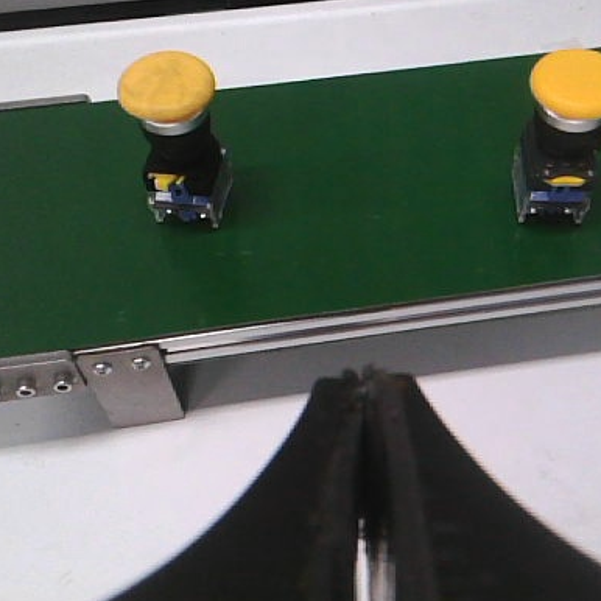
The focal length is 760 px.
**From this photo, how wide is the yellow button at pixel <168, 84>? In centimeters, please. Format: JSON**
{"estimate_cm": 3.6}

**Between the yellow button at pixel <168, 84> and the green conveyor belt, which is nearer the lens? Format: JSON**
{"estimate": "yellow button"}

